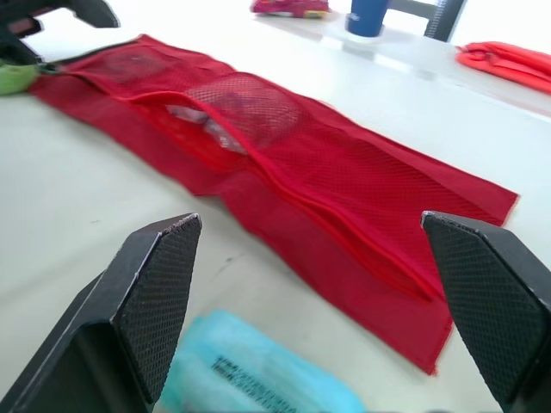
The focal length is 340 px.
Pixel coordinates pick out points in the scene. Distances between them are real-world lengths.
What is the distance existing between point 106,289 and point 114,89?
12.45 inches

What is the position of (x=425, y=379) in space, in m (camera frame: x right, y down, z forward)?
(0.073, 0.084, 0.160)

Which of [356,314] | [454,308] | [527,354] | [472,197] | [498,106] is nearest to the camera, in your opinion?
[527,354]

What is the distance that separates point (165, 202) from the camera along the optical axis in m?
0.236

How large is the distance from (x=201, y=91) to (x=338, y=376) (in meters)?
0.258

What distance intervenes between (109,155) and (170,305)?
0.231 m

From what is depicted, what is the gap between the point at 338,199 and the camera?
9.75 inches

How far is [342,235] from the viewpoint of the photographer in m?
0.225

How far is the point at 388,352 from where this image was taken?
17.1 cm

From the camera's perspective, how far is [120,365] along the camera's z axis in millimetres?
60

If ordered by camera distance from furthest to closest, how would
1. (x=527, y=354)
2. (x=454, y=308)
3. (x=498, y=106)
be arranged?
(x=498, y=106) → (x=454, y=308) → (x=527, y=354)

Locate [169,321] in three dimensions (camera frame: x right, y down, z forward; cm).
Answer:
(-2.4, 2.6, 7.6)

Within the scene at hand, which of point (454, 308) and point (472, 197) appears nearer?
point (454, 308)

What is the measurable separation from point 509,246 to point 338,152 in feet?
0.741

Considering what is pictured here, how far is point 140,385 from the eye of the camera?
0.209ft

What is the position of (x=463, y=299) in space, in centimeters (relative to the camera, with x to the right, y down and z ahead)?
(4.5, 2.2, 8.0)

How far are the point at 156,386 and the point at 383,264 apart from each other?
169 millimetres

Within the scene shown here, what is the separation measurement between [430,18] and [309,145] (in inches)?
25.76

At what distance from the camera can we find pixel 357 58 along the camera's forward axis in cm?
49.5

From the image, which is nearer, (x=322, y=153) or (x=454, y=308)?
(x=454, y=308)

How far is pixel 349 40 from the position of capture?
54.8 cm

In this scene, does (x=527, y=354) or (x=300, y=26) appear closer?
(x=527, y=354)

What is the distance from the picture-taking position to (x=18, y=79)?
32.2 cm
